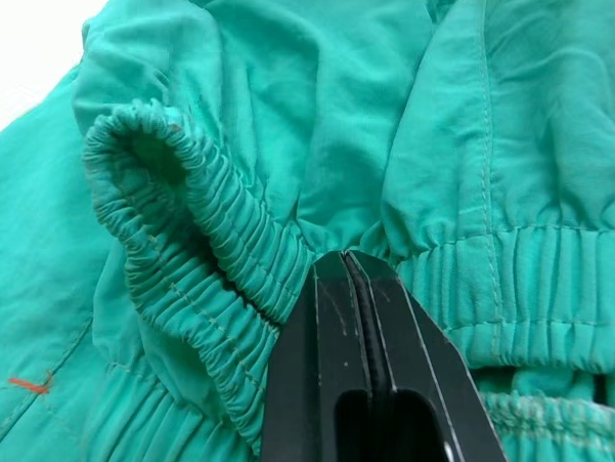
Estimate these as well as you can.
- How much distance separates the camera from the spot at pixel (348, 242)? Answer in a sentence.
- I'd estimate 4.0 inches.
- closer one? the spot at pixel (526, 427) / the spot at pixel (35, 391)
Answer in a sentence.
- The spot at pixel (526, 427) is closer.
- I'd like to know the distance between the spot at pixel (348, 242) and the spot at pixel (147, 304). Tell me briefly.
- Approximately 2.0 inches.
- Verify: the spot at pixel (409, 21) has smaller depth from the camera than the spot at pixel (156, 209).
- Nope.
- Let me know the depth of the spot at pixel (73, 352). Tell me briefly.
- Somewhere near 3.8 inches.
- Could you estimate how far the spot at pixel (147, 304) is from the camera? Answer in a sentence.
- It's roughly 3.1 inches from the lens.
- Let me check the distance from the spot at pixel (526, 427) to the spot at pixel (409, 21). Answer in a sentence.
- My estimate is 4.2 inches.
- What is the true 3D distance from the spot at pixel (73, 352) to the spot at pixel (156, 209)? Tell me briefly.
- roughly 1.9 inches
